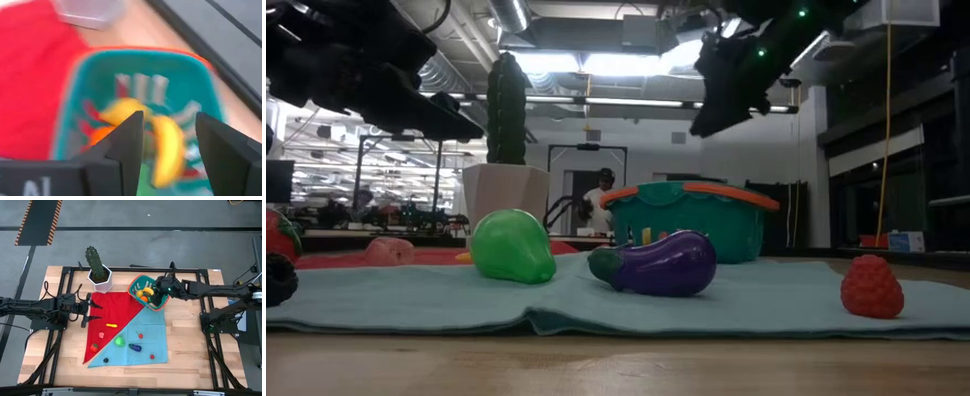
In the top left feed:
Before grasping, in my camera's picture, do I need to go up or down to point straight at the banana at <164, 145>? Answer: Down.
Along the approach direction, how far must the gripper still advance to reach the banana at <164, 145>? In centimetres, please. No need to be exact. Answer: 12 cm.
